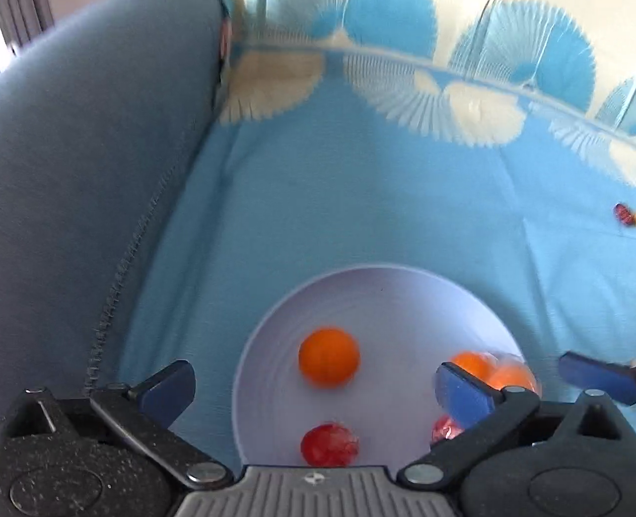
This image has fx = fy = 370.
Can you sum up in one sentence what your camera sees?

A pale round plate holding small orange and red round items sits on a blue cloth, with black gripper parts in the foreground.

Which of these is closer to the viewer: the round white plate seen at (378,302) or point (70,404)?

It's point (70,404).

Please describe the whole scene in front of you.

Black gripper parts with dark blue pads reach in from the bottom of the view, over a pale plate with orange and red round items on it. The plate rests on a blue cloth, and behind it is fabric with a blue and cream shell-like pattern. A dark grey-blue padded surface with a stitched seam, which looks like the arm of a sofa, rises on the left.

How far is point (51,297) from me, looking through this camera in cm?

The camera is 15.6 cm from point (51,297).

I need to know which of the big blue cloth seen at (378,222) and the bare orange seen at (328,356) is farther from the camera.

The more distant is the big blue cloth.

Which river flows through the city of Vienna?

The Danube flows through Vienna.

